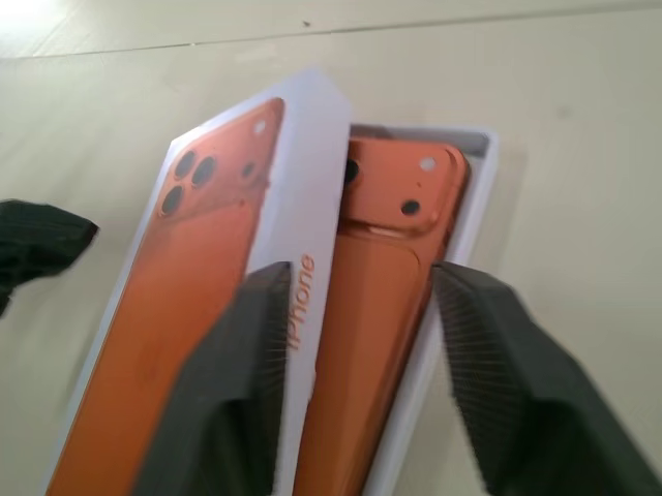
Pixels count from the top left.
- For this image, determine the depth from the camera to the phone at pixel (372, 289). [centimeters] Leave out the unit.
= 13.9
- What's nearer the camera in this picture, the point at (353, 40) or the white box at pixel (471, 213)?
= white box at pixel (471, 213)
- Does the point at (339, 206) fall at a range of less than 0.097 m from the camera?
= no
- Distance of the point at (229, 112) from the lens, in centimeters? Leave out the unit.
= 17.5
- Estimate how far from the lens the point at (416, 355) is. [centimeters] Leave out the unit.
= 13.2
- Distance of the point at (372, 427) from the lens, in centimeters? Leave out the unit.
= 11.9
